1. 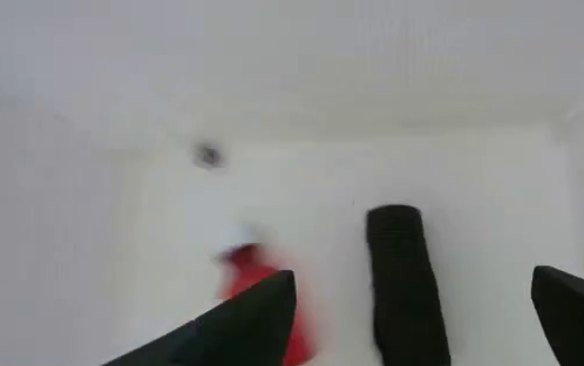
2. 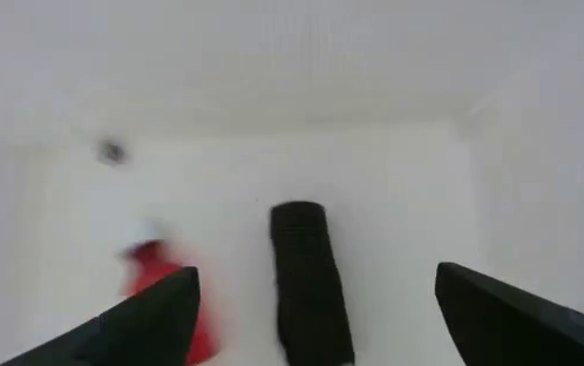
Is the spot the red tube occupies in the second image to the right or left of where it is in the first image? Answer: Left.
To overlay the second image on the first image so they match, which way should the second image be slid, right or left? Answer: Right.
